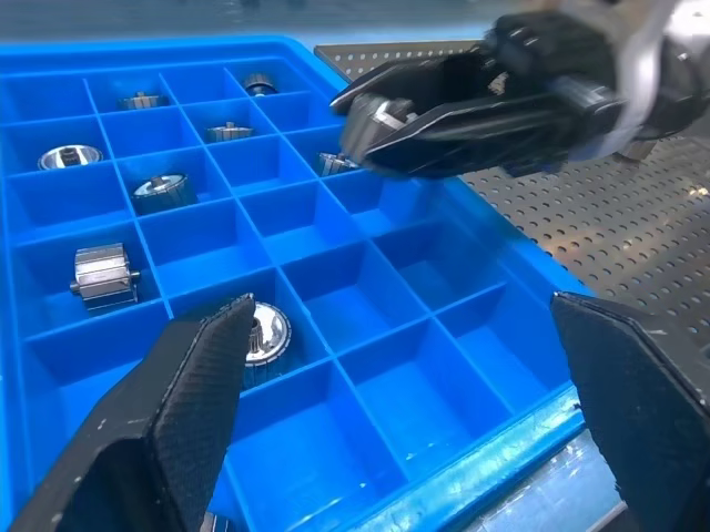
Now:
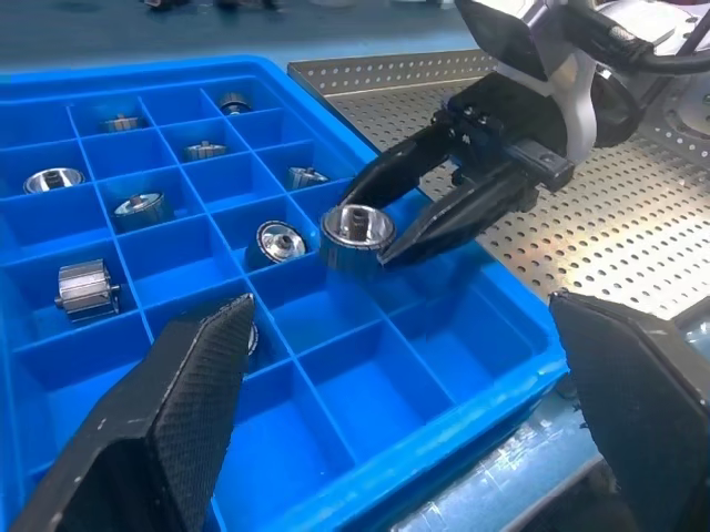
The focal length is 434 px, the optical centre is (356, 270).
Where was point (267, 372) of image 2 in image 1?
[304, 372]
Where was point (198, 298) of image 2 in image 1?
[226, 288]
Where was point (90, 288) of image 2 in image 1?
[109, 274]
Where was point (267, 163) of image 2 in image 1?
[297, 147]
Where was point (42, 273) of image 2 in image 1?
[58, 255]
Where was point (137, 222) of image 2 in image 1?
[158, 204]
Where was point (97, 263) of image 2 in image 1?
[116, 246]
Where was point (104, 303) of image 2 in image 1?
[124, 290]
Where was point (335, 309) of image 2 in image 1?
[371, 305]
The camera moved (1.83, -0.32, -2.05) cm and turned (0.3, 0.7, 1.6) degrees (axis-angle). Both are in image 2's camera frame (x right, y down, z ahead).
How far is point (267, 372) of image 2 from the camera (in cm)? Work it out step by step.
Match in image 1: (304, 372)
Lens distortion: small
Without the rotation = (304, 372) rotated by (-0.3, -0.7, -1.6) degrees = (301, 376)
Parallax in x = 301 - 267 = 34 px
Pixels from centre = 301 - 356 = -55 px
Depth = (focal length · move right - pixels from centre · move ahead) / parallax = (434 · 1.83 - (-55) · (-2.05)) / 34 = (794.22 - 112.75) / 34 = 681.47 / 34 = 20.0 cm
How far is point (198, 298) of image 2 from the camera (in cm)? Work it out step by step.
Match in image 1: (226, 288)
Lens distortion: small
Without the rotation = (226, 288) rotated by (-0.3, -0.7, -1.6) degrees = (221, 294)
Parallax in x = 221 - 198 = 23 px
Pixels from centre = 221 - 356 = -135 px
Depth = (focal length · move right - pixels from centre · move ahead) / parallax = (434 · 1.83 - (-135) · (-2.05)) / 23 = (794.22 - 276.75) / 23 = 517.47 / 23 = 22.5 cm
